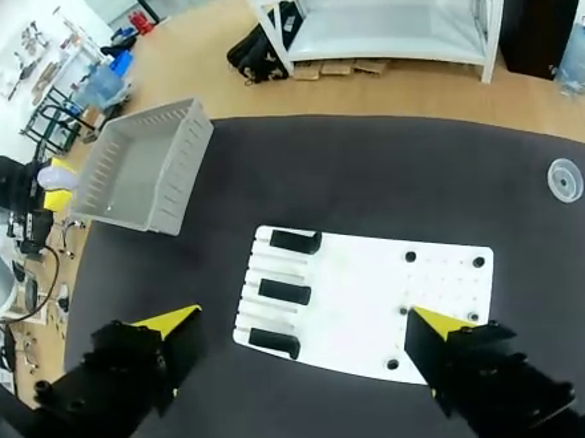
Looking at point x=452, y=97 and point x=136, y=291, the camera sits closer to point x=136, y=291.
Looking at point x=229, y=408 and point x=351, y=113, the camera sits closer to point x=229, y=408.
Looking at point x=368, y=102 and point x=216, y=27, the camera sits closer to point x=368, y=102.
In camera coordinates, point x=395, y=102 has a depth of 123 centimetres.
